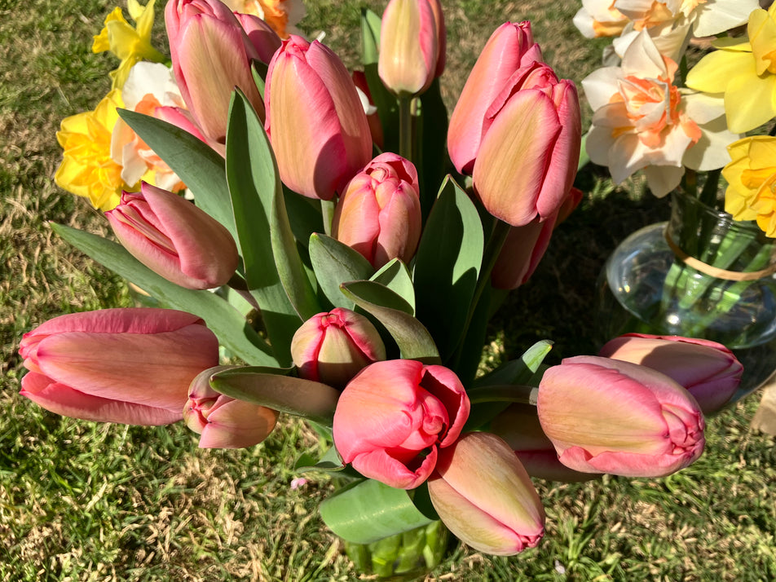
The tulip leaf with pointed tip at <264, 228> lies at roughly 17.1 in from the camera.
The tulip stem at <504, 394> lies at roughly 16.3 in from the camera.
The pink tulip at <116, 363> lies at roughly 14.1 in from the camera.
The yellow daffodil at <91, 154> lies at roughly 21.0 in from the camera.
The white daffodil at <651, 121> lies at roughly 19.1 in from the camera.
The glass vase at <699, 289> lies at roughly 24.6 in from the camera.
